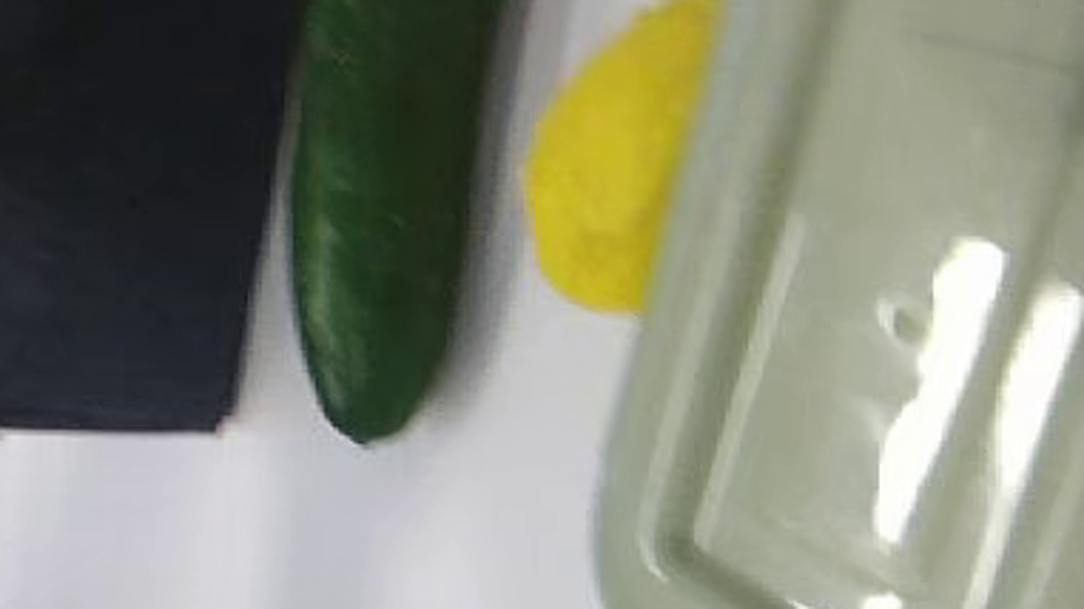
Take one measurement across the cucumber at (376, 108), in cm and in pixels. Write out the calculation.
Real size ~ 4.0 cm
Opposite edges: (303, 95), (479, 128)
Apparent size = sqrt((479 - 303)**2 + (128 - 95)**2) = 179 px
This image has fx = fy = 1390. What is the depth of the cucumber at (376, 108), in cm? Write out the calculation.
Depth = focal length * real size / apparent size = 1390 * 4.0 / 179 = 31.1 cm
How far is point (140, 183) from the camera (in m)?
0.365
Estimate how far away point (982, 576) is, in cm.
17.7
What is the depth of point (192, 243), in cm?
38.3
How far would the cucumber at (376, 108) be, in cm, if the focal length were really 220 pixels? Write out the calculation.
Depth = focal length * real size / apparent size = 220 * 4.0 / 179 = 4.9 cm
